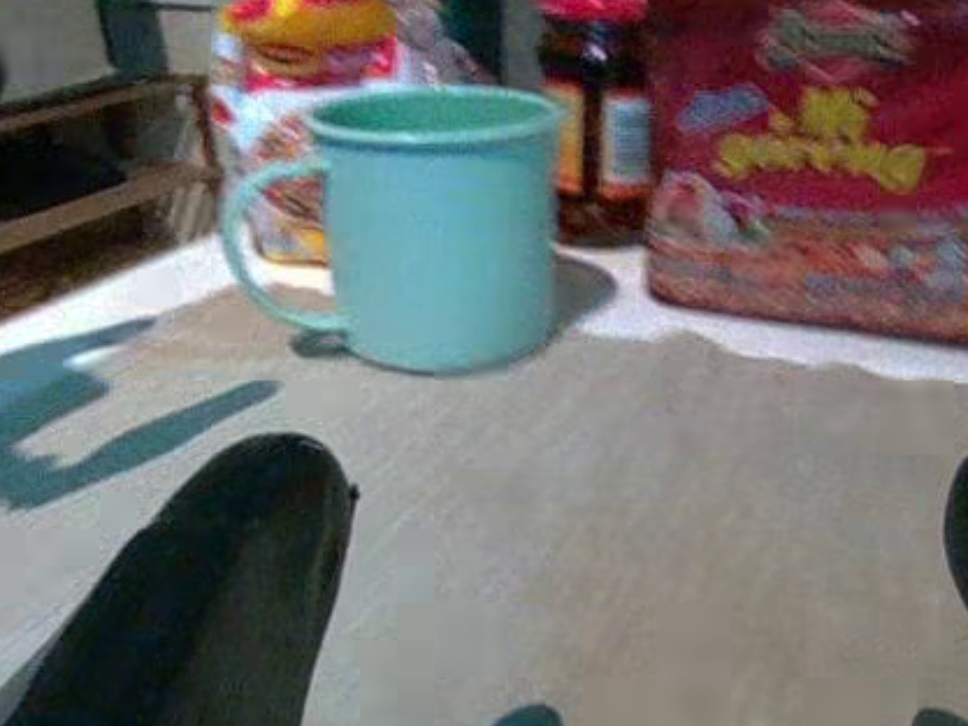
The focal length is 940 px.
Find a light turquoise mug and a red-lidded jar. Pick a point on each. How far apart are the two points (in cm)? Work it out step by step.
Light turquoise mug: pixel (439, 202), depth ≈ 28.3 cm
Red-lidded jar: pixel (590, 52), depth ≈ 39.1 cm
Offset in the image plane ≈ 9.8 cm
Depth offset = 39.1 - 28.3 = 10.8 cm
Total distance = sqrt(offset in the image plane^2 + depth offset^2) = sqrt(9.8^2 + 10.8^2) = 14.6 cm
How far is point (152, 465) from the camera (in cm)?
26.2
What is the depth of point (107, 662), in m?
0.063
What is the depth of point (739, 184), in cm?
33.4
